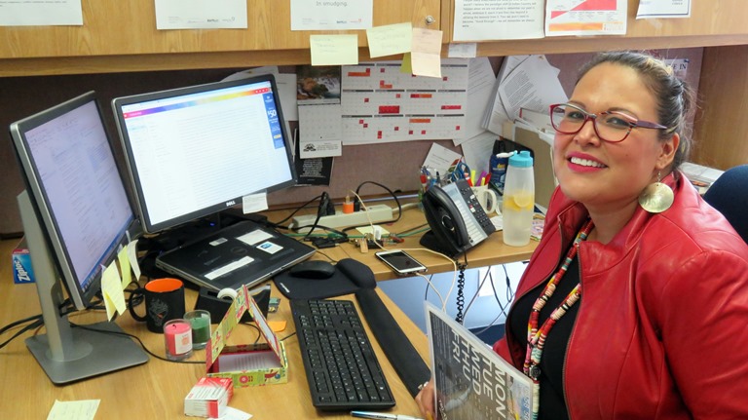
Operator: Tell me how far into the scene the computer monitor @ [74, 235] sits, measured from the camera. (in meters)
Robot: 2.19 m
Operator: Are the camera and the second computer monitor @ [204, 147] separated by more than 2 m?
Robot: yes
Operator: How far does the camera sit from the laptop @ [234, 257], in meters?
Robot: 2.74 m
